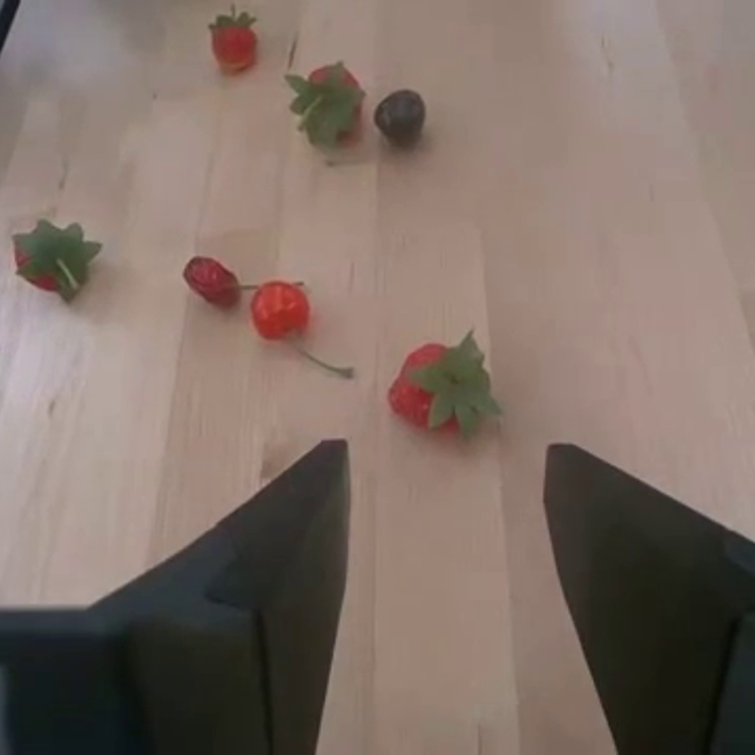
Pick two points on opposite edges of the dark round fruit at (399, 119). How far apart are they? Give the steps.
True span ≈ 2.5 cm
Edges: (399, 91), (399, 147)
Span in pixels = 147 - 91 = 56 px
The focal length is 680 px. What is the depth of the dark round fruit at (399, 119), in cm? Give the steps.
Distance = focal length × true span / span in pixels = 680 × 2.5 / 56 = 30.4 cm
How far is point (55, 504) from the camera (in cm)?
29.2
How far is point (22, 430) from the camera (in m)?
0.32
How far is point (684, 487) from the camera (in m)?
0.23
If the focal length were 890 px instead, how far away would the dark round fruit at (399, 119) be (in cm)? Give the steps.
Distance = focal length × true span / span in pixels = 890 × 2.5 / 56 = 39.7 cm
